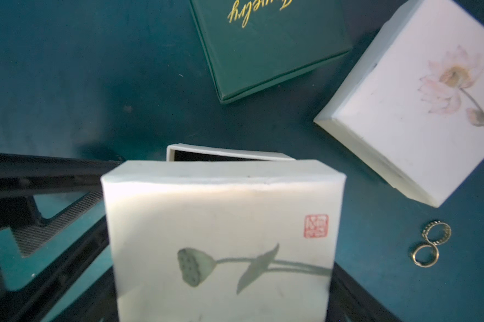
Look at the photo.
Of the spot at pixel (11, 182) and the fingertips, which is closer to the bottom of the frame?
the fingertips
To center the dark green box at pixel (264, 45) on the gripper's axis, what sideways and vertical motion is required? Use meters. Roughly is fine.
0.03 m to the right, then 0.10 m up
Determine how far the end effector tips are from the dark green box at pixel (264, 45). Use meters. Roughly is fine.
0.12 m
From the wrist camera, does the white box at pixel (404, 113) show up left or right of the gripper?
right
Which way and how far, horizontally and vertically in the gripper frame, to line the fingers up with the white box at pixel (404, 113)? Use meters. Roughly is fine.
0.11 m to the right, then 0.06 m up
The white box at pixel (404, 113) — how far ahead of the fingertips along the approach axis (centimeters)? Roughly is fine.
5 cm
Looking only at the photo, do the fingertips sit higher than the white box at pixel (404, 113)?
no
